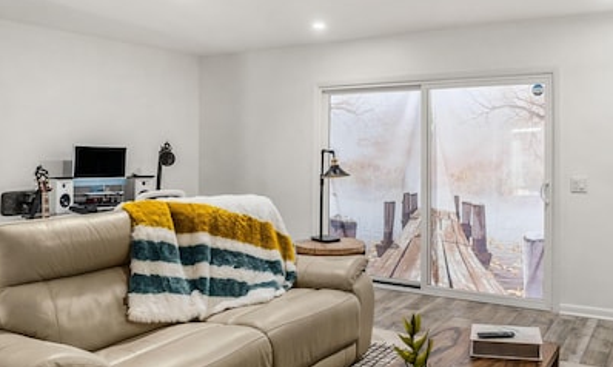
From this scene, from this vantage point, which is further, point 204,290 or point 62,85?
point 62,85

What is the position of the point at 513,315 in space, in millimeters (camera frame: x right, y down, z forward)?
(1690, 1073, 4280)

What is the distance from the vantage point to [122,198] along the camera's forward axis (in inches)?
240

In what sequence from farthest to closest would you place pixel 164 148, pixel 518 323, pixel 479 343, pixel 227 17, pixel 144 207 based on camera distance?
1. pixel 164 148
2. pixel 227 17
3. pixel 518 323
4. pixel 144 207
5. pixel 479 343

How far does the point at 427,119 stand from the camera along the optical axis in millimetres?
5140

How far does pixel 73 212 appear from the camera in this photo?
5.63 metres

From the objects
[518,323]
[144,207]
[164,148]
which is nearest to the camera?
[144,207]

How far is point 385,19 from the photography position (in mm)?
4789

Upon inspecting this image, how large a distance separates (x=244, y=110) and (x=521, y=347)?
4.78 meters

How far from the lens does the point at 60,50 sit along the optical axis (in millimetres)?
5601

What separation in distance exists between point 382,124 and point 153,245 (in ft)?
10.8

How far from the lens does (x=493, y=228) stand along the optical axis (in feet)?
15.7

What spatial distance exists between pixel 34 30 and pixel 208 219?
345 cm

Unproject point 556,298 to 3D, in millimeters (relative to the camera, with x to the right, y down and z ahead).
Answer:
(2091, 955, 4346)

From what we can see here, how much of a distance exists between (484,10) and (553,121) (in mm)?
1061

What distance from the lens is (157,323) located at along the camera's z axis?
2.63 metres

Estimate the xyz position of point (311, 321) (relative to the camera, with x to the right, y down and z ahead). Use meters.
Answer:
(0.03, 0.70, 2.79)

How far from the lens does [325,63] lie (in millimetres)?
5784

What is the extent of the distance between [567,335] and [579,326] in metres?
0.29

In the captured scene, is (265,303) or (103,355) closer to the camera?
(103,355)

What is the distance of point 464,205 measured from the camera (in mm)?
4950

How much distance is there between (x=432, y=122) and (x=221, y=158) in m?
2.64

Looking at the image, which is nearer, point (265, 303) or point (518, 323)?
point (265, 303)
